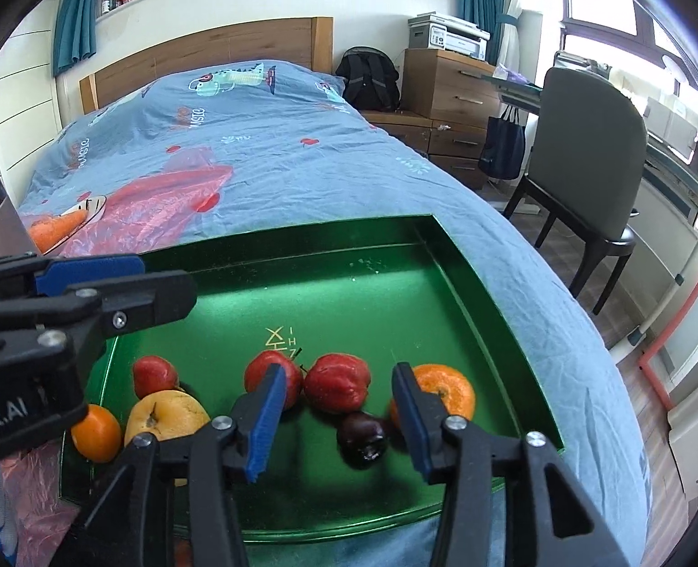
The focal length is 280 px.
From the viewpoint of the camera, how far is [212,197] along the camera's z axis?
0.329m

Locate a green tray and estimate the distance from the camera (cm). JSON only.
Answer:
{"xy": [437, 246], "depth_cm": 23.9}

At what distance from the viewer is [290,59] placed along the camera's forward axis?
1.143m

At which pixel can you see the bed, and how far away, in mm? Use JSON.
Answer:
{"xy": [265, 142], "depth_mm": 532}

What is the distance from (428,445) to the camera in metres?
0.069

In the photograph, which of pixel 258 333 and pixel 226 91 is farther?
pixel 226 91

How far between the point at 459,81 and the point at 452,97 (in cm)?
10.6

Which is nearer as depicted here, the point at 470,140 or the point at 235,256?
the point at 235,256

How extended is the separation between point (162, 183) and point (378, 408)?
458 mm

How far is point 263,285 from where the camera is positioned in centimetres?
21.9

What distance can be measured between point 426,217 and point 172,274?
8.42 inches

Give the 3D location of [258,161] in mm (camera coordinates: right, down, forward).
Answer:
(-156, -214, 437)

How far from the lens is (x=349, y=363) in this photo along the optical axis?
0.140m

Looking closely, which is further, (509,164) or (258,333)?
(509,164)

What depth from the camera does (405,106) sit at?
4.728ft

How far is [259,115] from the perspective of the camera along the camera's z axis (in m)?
0.776

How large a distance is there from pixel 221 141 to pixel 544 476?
0.744m

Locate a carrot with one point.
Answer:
(56, 231)

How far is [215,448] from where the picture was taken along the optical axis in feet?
0.198

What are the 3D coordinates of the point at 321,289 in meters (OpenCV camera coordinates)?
(-0.021, 0.005, 0.218)
